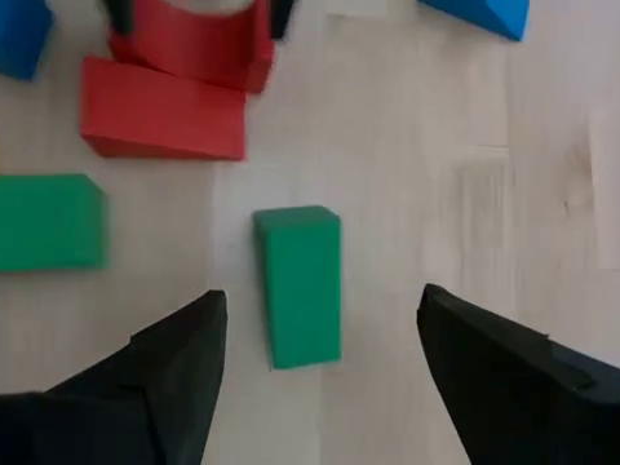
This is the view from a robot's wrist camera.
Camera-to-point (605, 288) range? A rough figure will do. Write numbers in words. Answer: twenty-one centimetres
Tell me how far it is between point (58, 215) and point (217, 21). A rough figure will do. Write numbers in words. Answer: ten centimetres
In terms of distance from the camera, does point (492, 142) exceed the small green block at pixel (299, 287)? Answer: yep
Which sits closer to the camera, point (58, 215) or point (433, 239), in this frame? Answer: point (58, 215)
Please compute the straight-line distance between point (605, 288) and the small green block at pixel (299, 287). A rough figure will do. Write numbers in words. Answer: sixteen centimetres
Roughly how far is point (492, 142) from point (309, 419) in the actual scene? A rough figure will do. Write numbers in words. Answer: fifteen centimetres
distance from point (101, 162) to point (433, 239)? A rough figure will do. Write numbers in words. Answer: fourteen centimetres
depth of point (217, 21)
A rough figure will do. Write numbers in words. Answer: seventeen centimetres
